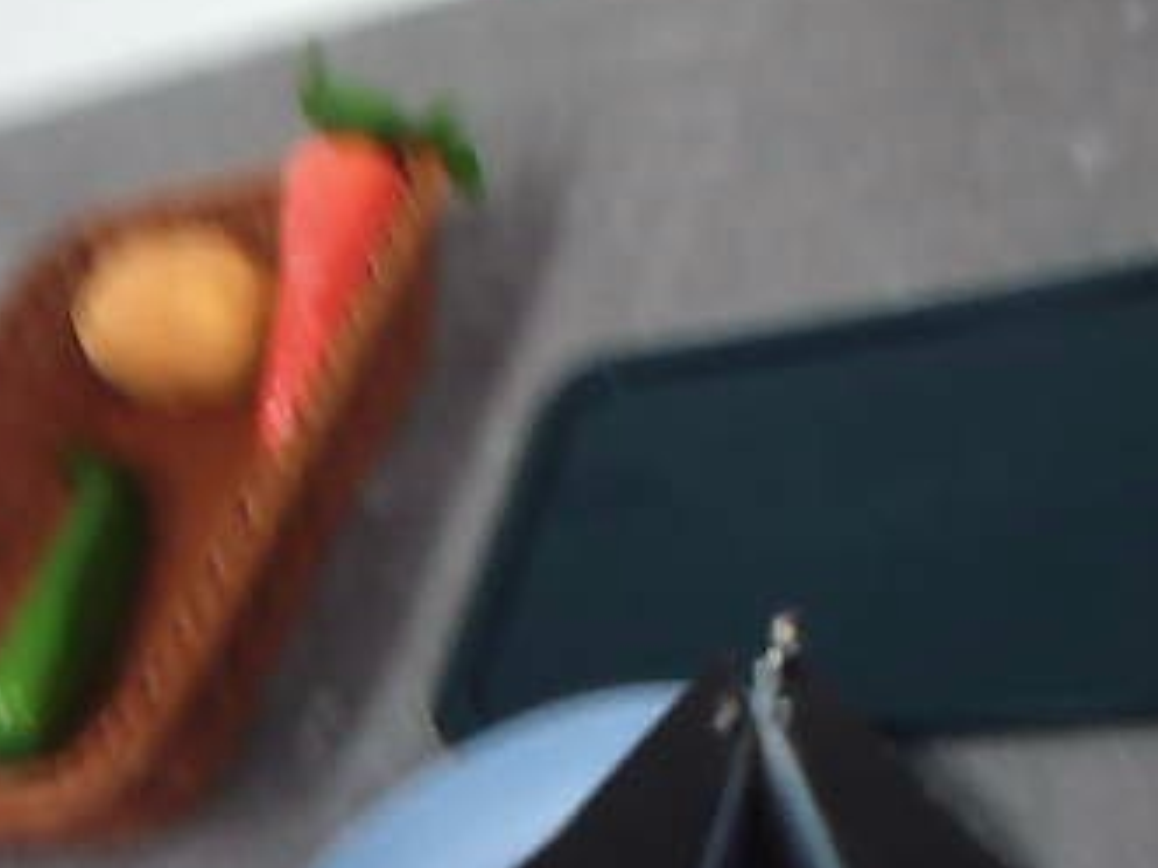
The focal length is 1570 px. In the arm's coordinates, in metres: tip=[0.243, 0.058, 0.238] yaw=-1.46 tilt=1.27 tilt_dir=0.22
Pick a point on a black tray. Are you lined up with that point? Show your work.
Black tray: pixel (1096, 498)
Spot straight below the gripper: below the image
Error right in the image ≈ 0.029 m
Error up in the image ≈ 0.224 m
Image right, in the arm's axes = (cos(yaw), sin(yaw)) = (cos(-1.46), sin(-1.46)) = (0.111, -0.994)
Image up, in the arm's axes = (-sin(yaw), cos(yaw)) = (0.994, 0.111)
Move = error right · image right + error up · image up = 0.029 · (0.111, -0.994) + 0.224 · (0.994, 0.111) = (0.226, -0.004) m
Target = tip + move = (0.243, 0.058) + (0.226, -0.004) = (0.469, 0.054) m
Distance to move = √(0.226² + (-0.004)²) = 0.226 m
Lined up (within 0.02 m)? 0.226 ≥ 0.02, so no
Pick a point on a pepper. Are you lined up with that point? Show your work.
Pepper: pixel (47, 659)
Spot straight below the gripper: below the image
Error right in the image ≈ -0.293 m
Error up in the image ≈ 0.238 m
Image right, in the arm's axes = (cos(yaw), sin(yaw)) = (cos(-1.46), sin(-1.46)) = (0.111, -0.994)
Image up, in the arm's axes = (-sin(yaw), cos(yaw)) = (0.994, 0.111)
Move = error right · image right + error up · image up = -0.293 · (0.111, -0.994) + 0.238 · (0.994, 0.111) = (0.204, 0.318) m
Target = tip + move = (0.243, 0.058) + (0.204, 0.318) = (0.447, 0.376) m
Distance to move = √(0.204² + 0.318²) = 0.378 m
Lined up (within 0.02 m)? 0.378 ≥ 0.02, so no
